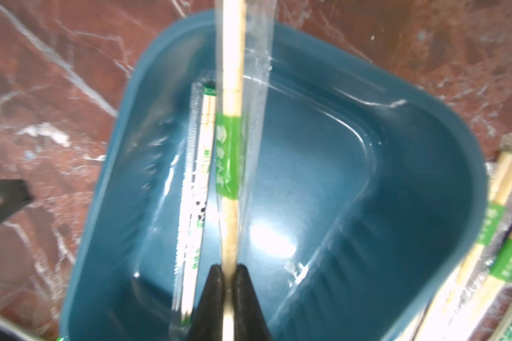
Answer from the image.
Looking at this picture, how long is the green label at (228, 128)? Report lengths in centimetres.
About 2.6 centimetres
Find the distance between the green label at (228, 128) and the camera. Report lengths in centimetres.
About 6.7 centimetres
